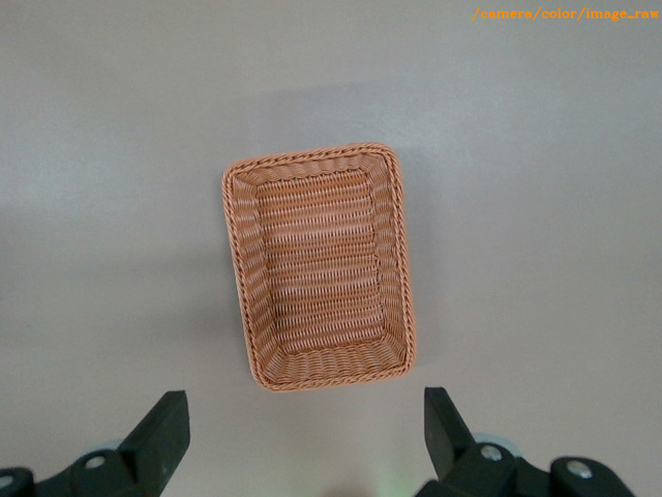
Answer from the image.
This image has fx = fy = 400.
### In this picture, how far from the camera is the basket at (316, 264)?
62 centimetres or so.

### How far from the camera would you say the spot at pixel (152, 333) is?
About 63 centimetres from the camera.

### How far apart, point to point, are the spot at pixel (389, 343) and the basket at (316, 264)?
The distance is about 17 centimetres.

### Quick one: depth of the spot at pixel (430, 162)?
Roughly 59 centimetres from the viewpoint.

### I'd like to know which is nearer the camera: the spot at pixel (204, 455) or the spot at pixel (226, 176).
The spot at pixel (226, 176) is in front.

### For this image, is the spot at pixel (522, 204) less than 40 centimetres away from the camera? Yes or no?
No.

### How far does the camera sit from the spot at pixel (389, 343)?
That's 62 centimetres.

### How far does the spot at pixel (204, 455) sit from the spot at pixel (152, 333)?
About 22 centimetres.

